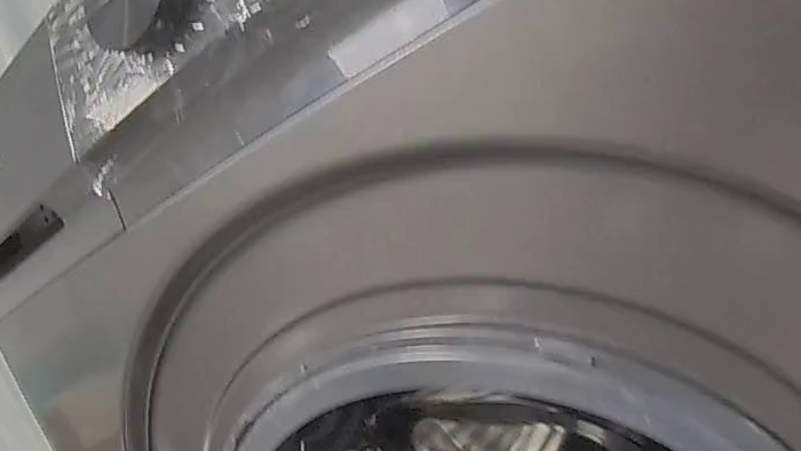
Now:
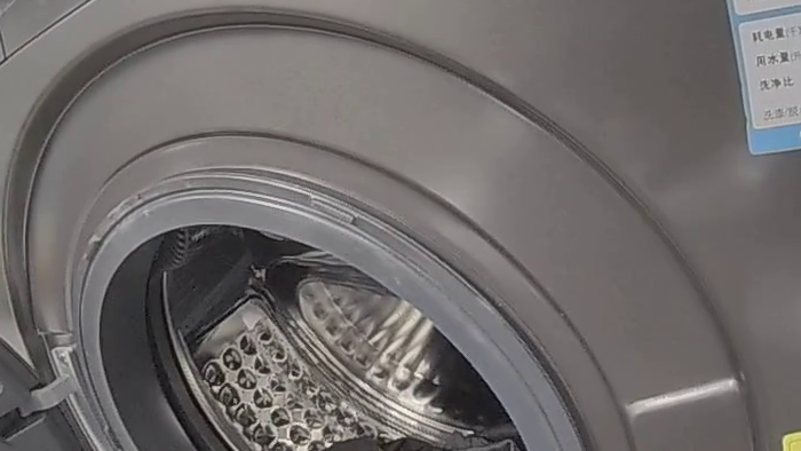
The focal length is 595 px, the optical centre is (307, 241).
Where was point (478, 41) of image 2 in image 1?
[725, 143]
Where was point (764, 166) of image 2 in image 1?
out of view
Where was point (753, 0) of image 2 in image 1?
out of view
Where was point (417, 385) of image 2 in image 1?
out of view
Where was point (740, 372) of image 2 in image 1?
out of view
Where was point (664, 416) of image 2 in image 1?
out of view
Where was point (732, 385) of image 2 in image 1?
out of view
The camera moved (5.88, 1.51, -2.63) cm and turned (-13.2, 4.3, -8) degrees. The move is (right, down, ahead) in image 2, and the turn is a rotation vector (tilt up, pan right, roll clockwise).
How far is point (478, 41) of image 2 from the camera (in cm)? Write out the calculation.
In image 1: (725, 143)
Lens distortion: too large to triangulate
Depth ≈ 17.0 cm
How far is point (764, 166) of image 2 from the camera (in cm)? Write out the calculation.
In image 1: out of view, so can't triangulate
Depth ≈ 13.9 cm
